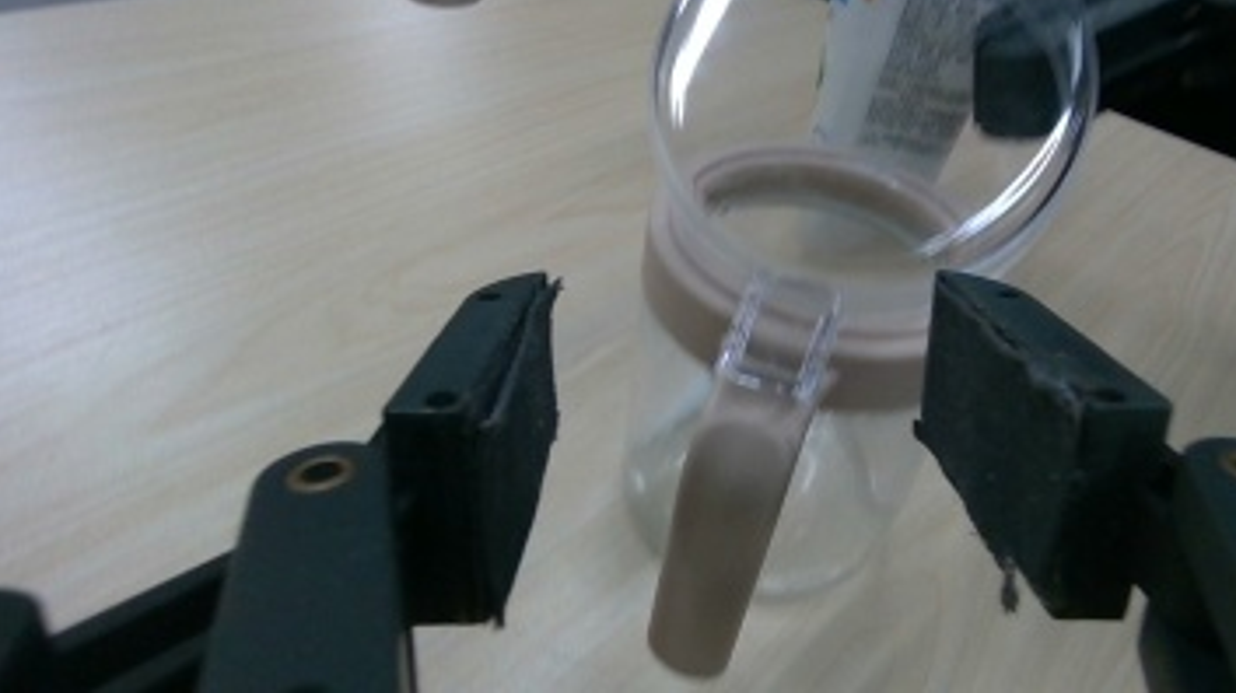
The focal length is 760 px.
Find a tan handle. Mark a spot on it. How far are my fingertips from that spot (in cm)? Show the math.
Where the fingertips would meet: pixel (747, 323), depth: about 11.4 cm
Tan handle: pixel (782, 334), depth: about 12.9 cm
Ahead = object depth - fingertip depth = 12.9 - 11.4 = 1.5 cm
Right of the fingertips: about 0.7 cm
Down from the fingertips: about 0.3 cm
Straight-line distance = sqrt(ahead^2 + right^2 + down^2) = sqrt(1.5^2 + 0.7^2 + 0.3^2) = 1.7 cm
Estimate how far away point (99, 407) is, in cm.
22.4
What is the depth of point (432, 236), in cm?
30.7
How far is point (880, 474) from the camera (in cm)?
17.7
